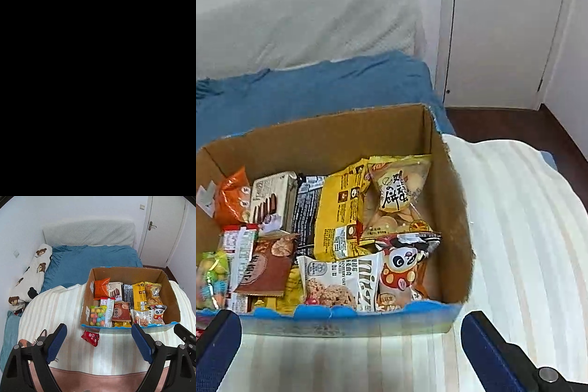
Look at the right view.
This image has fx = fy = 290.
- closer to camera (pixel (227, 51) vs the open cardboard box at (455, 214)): The open cardboard box at (455, 214).
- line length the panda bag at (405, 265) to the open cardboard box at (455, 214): 89 millimetres.
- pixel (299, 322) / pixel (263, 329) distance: 77 millimetres.
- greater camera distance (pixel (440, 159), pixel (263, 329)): Pixel (440, 159).
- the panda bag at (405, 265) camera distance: 341 millimetres.
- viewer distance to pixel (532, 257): 376 millimetres.
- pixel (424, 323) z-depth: 275 millimetres.
